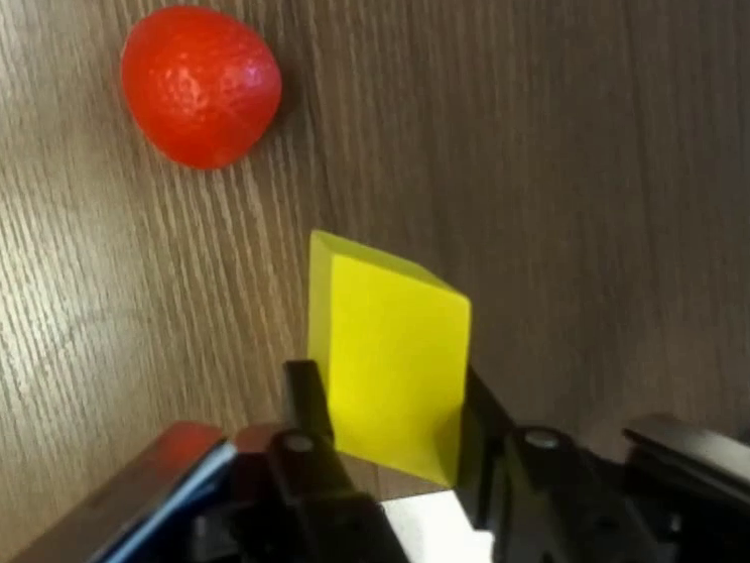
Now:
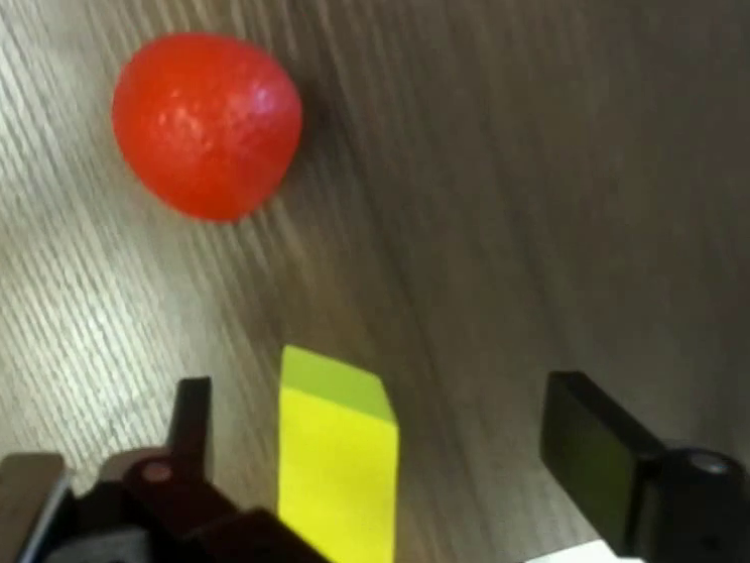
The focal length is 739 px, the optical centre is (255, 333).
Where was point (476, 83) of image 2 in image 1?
[425, 95]
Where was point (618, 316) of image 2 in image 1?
[504, 307]
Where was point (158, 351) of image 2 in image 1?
[122, 272]
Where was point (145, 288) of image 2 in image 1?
[120, 216]
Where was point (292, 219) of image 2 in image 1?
[256, 180]
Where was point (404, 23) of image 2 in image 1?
[376, 34]
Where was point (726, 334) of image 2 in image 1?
[583, 335]
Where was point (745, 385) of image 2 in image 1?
[590, 379]
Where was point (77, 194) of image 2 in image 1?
[74, 123]
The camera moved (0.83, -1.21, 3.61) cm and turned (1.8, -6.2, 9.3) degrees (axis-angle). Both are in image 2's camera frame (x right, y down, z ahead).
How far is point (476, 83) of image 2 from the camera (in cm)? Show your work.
Same point in image 1: (425, 95)
Lens distortion: small
Without the rotation = (425, 95) rotated by (-1.8, 6.2, -9.3) degrees = (469, 83)
Shift in x = 469 - 476 = -7 px, too small to triangulate
Depth by eye ≈ 19.1 cm
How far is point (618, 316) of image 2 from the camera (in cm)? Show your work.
Same point in image 1: (504, 307)
Lens distortion: small
Without the rotation = (504, 307) rotated by (-1.8, 6.2, -9.3) degrees = (590, 281)
Shift in y = 281 - 316 = -35 px
Pixels from centre = 281 - 333 = -52 px
Depth = (focal length × move down - pixels from centre × move ahead) / shift = (739 × (-1.21) - (-52) × 3.61) / (-35) = (-894.19 - (-187.72)) / (-35) = -706.47 / (-35) = 20.2 cm
